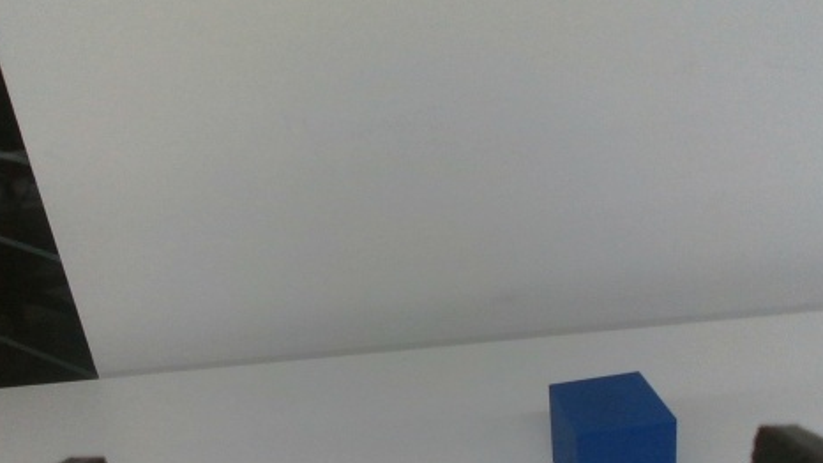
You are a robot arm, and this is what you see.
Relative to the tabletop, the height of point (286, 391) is 0.0 inches.
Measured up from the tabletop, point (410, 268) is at 1.9 inches.
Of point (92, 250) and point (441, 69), point (441, 69) is higher.
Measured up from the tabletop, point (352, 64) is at 7.8 inches.
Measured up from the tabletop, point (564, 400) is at 1.9 inches.
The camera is 10.7 inches above the tabletop.
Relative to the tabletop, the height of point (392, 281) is 1.5 inches.
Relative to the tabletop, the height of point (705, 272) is 0.8 inches.
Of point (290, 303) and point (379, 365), point (379, 365) is lower.
